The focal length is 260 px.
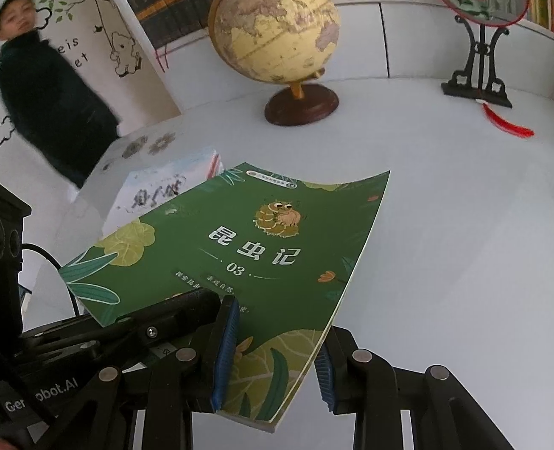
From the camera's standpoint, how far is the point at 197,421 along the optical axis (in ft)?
0.631

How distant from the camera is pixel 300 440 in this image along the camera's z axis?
0.541 feet

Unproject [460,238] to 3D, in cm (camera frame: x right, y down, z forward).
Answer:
(19.6, 1.1, 22.8)

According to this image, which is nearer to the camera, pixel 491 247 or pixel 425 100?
pixel 491 247

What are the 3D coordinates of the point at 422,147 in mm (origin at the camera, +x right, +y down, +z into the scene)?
(205, -111, 315)

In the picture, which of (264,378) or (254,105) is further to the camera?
(254,105)

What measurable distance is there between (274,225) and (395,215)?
0.526ft

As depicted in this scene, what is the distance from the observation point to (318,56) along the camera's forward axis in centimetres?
30.8

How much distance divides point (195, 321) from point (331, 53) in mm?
383

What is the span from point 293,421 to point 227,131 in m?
0.465

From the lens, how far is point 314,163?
1.143 ft

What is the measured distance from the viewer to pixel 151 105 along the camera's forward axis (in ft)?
6.136

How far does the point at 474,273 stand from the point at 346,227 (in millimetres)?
167

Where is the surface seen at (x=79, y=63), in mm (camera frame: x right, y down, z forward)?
(-1285, -1102, 1105)

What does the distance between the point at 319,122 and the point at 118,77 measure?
1905 millimetres

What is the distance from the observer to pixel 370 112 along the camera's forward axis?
390 millimetres

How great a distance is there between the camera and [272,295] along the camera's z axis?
5.01 inches

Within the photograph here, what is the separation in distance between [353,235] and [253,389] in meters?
0.102

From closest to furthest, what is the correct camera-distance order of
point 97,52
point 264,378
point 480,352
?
point 264,378, point 480,352, point 97,52

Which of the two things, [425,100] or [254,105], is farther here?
[254,105]

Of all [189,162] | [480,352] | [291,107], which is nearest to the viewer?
[480,352]

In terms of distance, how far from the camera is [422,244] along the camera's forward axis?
9.41 inches

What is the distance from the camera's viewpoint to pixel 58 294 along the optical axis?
0.358 meters
